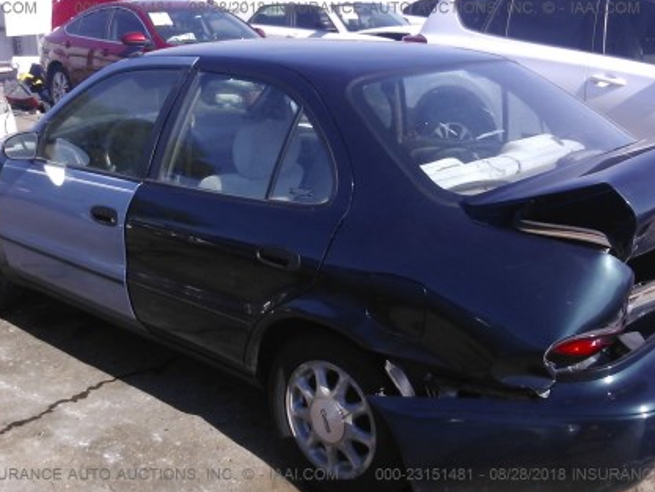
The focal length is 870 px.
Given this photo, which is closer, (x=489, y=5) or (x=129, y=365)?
(x=129, y=365)

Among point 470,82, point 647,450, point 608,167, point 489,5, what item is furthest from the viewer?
point 489,5

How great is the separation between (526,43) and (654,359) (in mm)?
5064

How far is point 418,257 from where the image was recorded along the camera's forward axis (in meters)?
2.78

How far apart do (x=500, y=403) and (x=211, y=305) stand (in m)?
1.37

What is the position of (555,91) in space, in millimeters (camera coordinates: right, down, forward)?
(1030, -696, 3944)

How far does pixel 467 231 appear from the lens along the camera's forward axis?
2760 mm

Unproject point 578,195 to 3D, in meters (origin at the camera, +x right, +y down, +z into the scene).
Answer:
(0.76, -0.15, 2.61)

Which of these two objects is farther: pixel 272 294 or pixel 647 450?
pixel 272 294

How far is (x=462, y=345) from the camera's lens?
2.64 metres

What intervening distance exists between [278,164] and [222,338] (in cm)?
74

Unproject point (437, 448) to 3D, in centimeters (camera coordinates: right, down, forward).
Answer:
(34, 63, 269)

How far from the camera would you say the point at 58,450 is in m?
3.70

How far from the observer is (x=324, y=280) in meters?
3.02

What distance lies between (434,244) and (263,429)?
4.79ft

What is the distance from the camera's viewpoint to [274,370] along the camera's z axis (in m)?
3.37

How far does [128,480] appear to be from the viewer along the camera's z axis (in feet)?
11.4

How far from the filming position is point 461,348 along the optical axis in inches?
104

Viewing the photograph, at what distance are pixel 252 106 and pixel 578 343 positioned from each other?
1.69m

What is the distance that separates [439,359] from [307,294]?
1.94 feet

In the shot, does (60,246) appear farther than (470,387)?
Yes

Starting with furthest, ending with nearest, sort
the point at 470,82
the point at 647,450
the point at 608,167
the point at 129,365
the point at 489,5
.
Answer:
the point at 489,5 > the point at 129,365 > the point at 470,82 > the point at 608,167 > the point at 647,450

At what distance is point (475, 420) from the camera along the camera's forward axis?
2.62m
